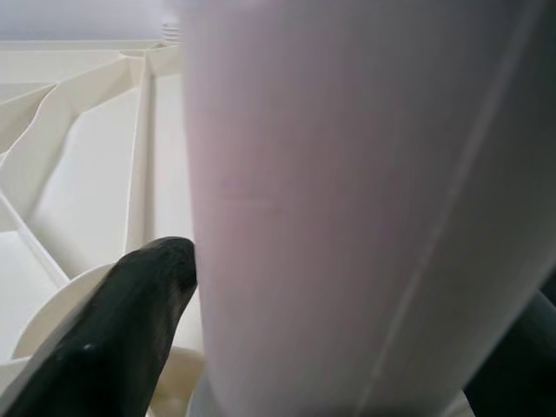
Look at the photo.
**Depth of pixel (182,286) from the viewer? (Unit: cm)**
7.6 centimetres

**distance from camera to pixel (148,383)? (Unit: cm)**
6.1 centimetres

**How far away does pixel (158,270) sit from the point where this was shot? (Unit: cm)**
7.2 centimetres

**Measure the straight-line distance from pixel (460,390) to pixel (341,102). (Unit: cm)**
6.1 centimetres

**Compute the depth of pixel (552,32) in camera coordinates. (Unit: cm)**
5.5 centimetres

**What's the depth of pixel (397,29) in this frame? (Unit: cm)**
5.9 centimetres

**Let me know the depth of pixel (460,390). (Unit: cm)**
6.9 centimetres

